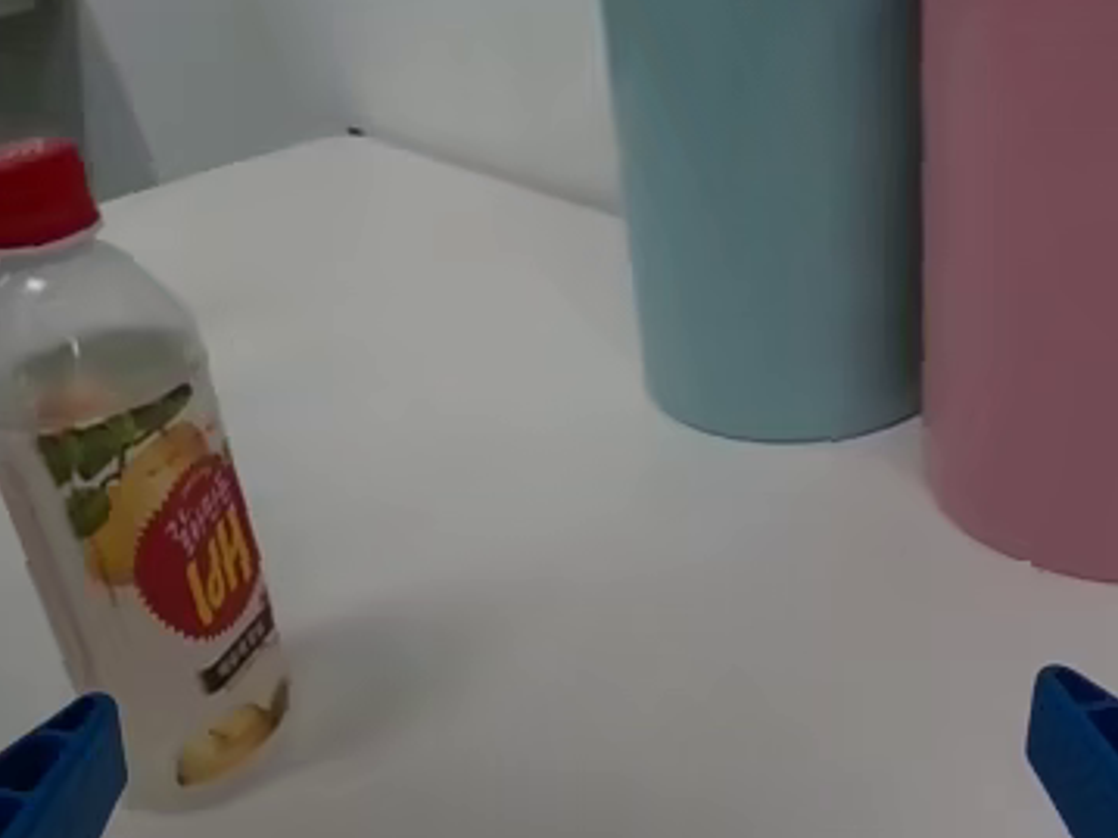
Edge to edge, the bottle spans 0.063 m.
